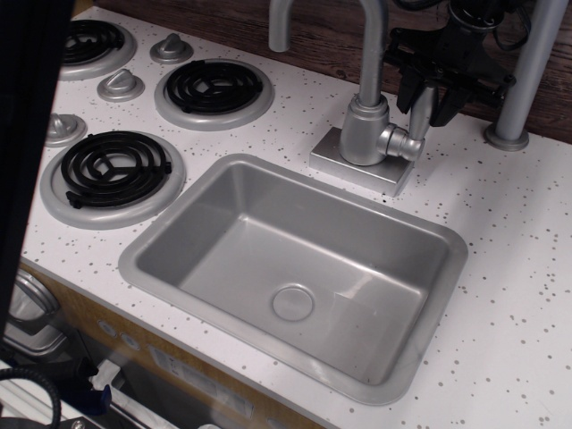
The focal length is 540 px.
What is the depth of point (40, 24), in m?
0.13
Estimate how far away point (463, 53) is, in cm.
40.4
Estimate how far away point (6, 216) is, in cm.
15.0
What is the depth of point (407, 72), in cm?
43.6
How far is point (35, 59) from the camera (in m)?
0.13
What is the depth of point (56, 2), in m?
0.13
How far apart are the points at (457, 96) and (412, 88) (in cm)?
3.6
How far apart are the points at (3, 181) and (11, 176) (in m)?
0.002
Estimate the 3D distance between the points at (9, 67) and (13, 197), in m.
0.04
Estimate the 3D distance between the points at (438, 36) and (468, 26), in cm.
5.8
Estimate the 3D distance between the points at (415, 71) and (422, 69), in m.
0.009
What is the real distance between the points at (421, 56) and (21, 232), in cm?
35.7
